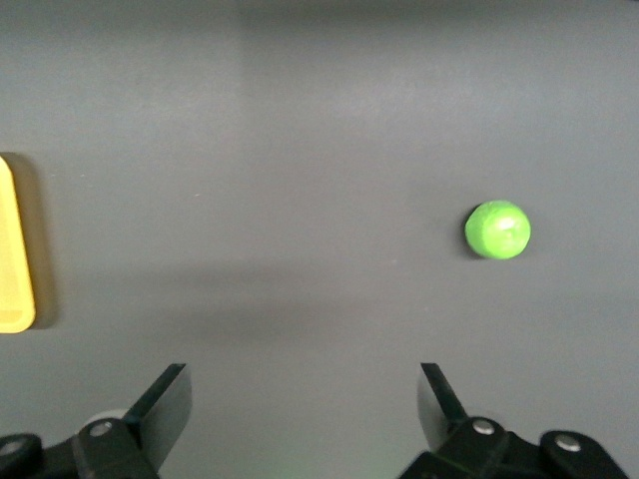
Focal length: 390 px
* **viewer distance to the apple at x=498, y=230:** 18 inches
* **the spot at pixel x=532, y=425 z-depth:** 23 inches
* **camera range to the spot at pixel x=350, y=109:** 20 inches
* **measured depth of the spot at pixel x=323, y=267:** 22 inches
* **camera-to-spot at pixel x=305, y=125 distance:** 20 inches
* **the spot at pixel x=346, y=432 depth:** 24 inches
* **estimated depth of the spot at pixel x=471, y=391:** 23 inches
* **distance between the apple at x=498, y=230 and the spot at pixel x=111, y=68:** 21 inches
